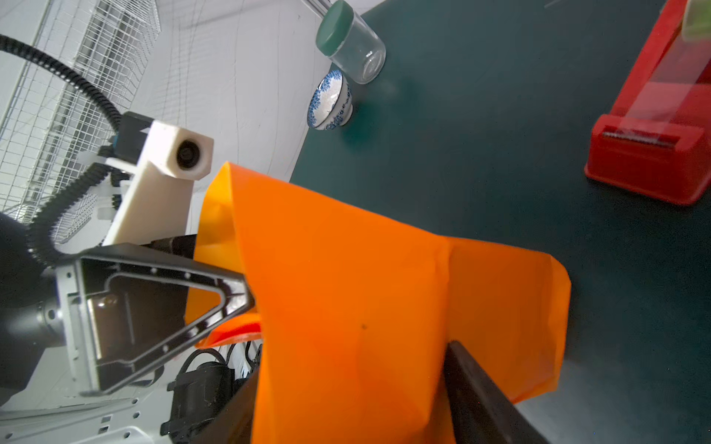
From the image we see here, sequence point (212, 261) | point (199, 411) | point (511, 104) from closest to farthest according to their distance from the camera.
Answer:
1. point (212, 261)
2. point (511, 104)
3. point (199, 411)

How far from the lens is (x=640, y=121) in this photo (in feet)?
0.47

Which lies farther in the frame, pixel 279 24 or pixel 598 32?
pixel 279 24

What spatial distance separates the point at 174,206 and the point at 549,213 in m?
0.29

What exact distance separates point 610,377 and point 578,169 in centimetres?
14.6

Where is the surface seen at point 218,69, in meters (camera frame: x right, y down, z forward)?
(-0.333, -0.304, 0.559)

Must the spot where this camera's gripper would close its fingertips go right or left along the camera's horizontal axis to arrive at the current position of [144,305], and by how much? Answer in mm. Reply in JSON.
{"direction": "left", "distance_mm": 113}

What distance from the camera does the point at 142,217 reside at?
0.494 ft

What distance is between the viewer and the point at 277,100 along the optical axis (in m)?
0.65

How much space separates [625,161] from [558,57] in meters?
0.15

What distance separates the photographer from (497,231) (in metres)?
0.24

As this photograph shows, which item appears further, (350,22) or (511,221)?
(350,22)

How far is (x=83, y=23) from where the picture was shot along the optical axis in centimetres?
41.8

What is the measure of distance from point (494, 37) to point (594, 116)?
16.4 cm

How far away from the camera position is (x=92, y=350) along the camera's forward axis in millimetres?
115

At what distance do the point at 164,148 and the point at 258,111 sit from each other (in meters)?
0.53

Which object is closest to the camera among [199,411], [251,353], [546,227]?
[546,227]

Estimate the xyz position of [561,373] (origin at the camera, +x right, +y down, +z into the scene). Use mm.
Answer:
(143, 111, 184)

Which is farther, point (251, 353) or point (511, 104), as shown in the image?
point (251, 353)

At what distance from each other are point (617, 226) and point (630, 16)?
0.580ft

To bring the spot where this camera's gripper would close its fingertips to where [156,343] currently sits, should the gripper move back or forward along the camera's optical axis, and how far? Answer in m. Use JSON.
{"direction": "forward", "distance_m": 0.033}

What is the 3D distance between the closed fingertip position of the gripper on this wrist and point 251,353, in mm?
556

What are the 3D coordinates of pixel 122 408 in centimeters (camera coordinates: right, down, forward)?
(-30.3, 22.7, 31.0)

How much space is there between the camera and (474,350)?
0.341 ft

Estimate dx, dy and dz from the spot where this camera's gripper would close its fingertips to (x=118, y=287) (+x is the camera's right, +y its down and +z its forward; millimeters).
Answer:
(-120, -17, 27)

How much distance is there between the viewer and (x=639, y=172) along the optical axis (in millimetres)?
161

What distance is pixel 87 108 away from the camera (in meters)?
0.45
